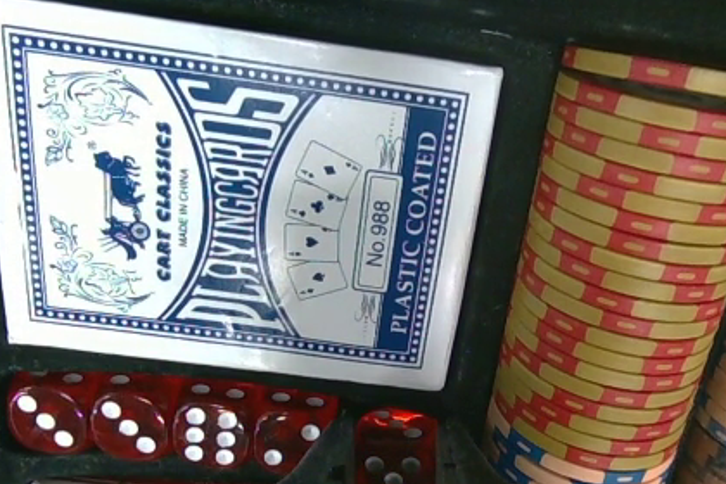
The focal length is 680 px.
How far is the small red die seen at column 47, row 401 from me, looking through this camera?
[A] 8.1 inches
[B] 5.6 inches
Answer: [B]
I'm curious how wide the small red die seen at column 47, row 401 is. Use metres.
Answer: 0.017 metres
